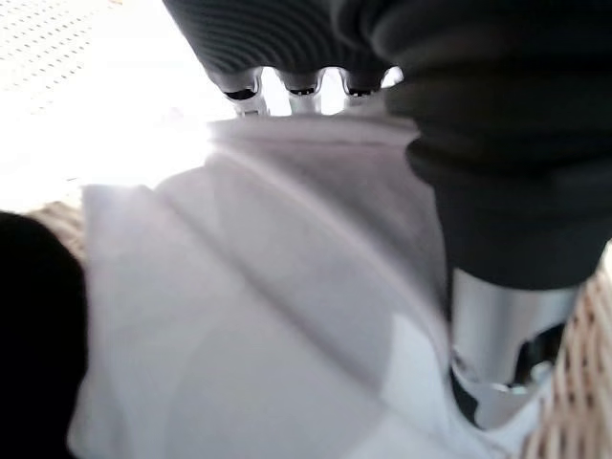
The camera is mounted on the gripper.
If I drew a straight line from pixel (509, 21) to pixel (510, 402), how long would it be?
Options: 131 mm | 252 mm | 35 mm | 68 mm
68 mm
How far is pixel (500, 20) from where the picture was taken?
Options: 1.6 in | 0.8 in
1.6 in
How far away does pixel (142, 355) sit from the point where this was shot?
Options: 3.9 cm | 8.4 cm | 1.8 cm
8.4 cm
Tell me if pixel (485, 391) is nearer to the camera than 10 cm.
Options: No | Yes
Yes
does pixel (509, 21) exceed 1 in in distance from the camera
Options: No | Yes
Yes
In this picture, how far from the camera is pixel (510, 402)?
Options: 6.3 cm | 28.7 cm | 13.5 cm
6.3 cm
